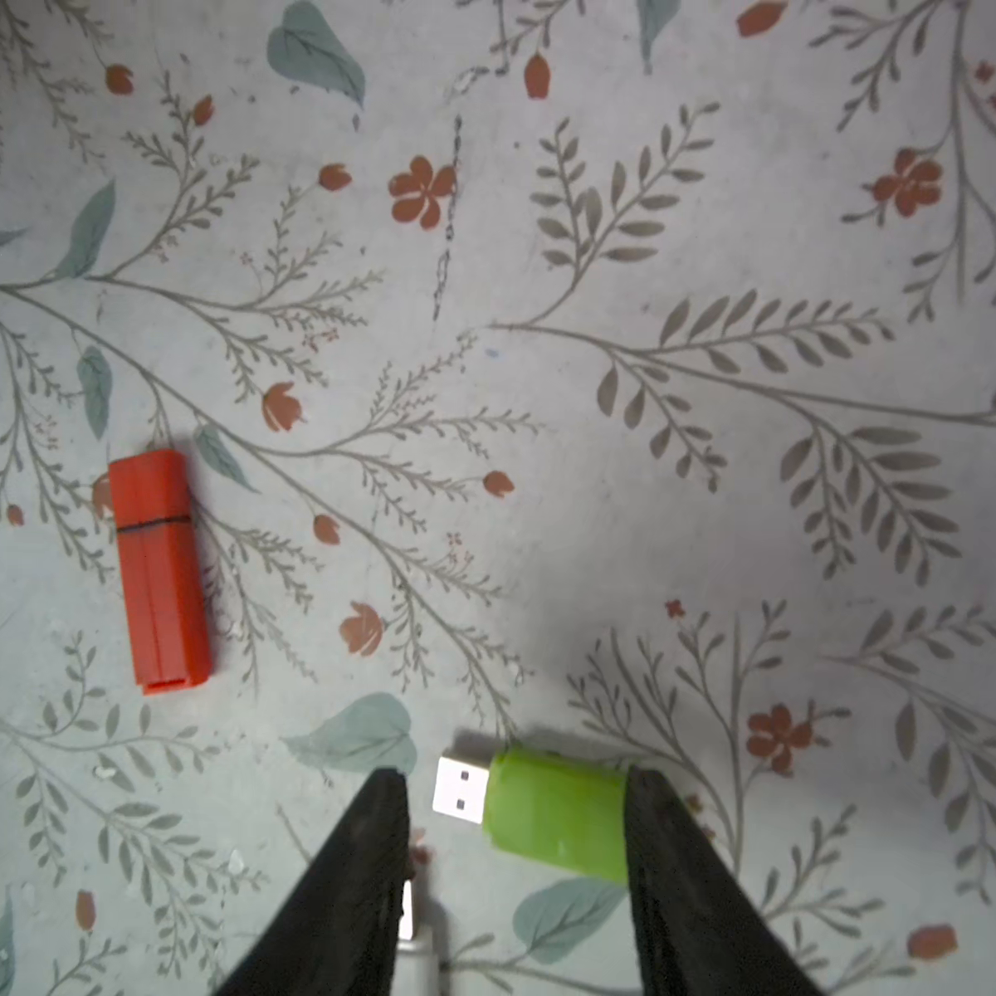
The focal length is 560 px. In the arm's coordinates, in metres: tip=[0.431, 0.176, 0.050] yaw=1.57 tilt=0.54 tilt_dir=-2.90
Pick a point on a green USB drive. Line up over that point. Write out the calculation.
Green USB drive: at (544, 815)
Spot straight below the gripper: (541, 731)
Offset right in the image: about 0.002 m
Offset up in the image: about -0.014 m
Image right, in the arm's axes = (cos(yaw), sin(yaw)) = (cos(1.57), sin(1.57)) = (0.001, 1.000)
Image up, in the arm's axes = (-sin(yaw), cos(yaw)) = (-1.000, 0.001)
Move = offset right * image right + offset up * image up = 0.002 * (0.001, 1.000) + (-0.014) * (-1.000, 0.001) = (0.014, 0.002) m
Target = tip + move = (0.431, 0.176) + (0.014, 0.002) = (0.445, 0.178) m
Distance to move = sqrt(0.014^2 + 0.002^2) = 0.014 m
Lined up before the move (within 0.02 m)? 0.014 < 0.02, so yes
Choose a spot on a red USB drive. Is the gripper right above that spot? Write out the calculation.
Red USB drive: at (158, 570)
Spot straight below the gripper: (541, 731)
Offset right in the image: about -0.094 m
Offset up in the image: about 0.034 m
Image right, in the arm's axes = (cos(yaw), sin(yaw)) = (cos(1.57), sin(1.57)) = (0.001, 1.000)
Image up, in the arm's axes = (-sin(yaw), cos(yaw)) = (-1.000, 0.001)
Move = offset right * image right + offset up * image up = -0.094 * (0.001, 1.000) + 0.034 * (-1.000, 0.001) = (-0.034, -0.094) m
Target = tip + move = (0.431, 0.176) + (-0.034, -0.094) = (0.397, 0.082) m
Distance to move = sqrt((-0.034)^2 + (-0.094)^2) = 0.100 m
Lined up (within 0.02 m)? 0.100 >= 0.02, so no
